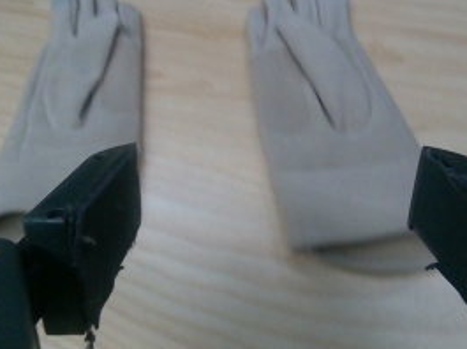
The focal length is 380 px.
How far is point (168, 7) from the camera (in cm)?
33.8
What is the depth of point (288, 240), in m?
0.18
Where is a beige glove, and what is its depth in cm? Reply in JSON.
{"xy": [337, 138], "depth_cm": 22.1}
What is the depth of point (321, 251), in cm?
18.9
